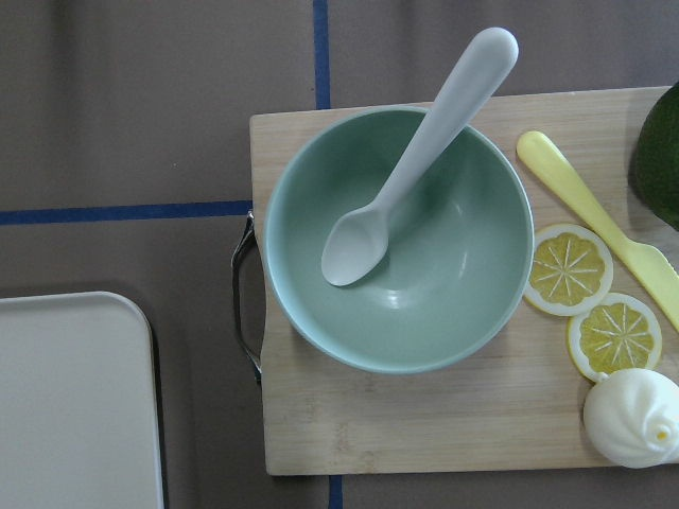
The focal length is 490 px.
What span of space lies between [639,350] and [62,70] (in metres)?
0.434

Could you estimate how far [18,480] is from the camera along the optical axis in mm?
346

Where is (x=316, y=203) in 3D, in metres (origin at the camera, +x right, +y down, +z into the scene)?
(-0.014, -0.029, 0.284)

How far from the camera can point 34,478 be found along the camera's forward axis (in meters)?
0.345

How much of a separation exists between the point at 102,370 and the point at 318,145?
0.226 meters

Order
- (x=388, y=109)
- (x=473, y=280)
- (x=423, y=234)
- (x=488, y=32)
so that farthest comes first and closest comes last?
1. (x=423, y=234)
2. (x=473, y=280)
3. (x=388, y=109)
4. (x=488, y=32)

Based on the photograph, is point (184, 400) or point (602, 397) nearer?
point (602, 397)

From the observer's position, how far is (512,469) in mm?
312

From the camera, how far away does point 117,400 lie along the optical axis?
343 mm

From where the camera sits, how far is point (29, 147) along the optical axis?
0.351m

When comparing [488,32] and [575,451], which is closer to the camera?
[488,32]

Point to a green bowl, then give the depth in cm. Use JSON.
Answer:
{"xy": [446, 309], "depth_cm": 27.8}

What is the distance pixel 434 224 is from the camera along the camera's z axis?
0.968ft

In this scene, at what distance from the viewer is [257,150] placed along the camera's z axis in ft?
1.069

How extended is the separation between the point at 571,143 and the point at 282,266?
7.89 inches

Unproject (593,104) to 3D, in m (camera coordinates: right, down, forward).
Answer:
(0.162, -0.095, 0.313)

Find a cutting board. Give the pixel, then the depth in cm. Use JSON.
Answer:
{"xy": [424, 435], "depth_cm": 31.5}

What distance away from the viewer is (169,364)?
0.342 m

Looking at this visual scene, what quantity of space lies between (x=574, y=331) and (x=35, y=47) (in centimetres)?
42.0
